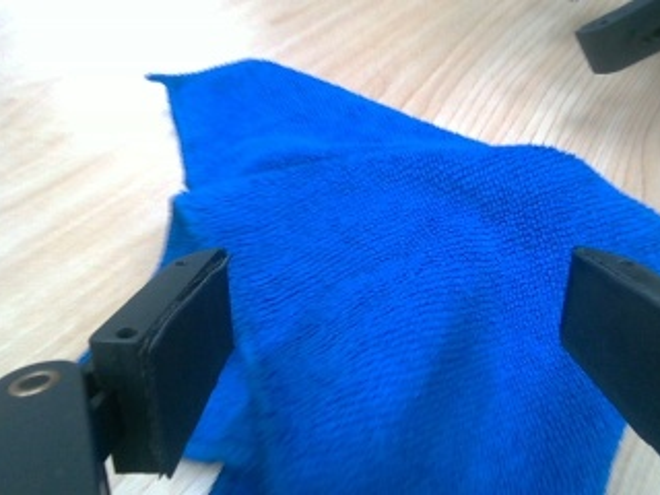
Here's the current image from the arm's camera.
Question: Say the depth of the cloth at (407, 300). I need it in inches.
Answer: 4.9in

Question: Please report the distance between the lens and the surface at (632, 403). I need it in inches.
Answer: 2.9in

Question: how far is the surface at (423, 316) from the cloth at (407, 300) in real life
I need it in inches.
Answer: 0.3in

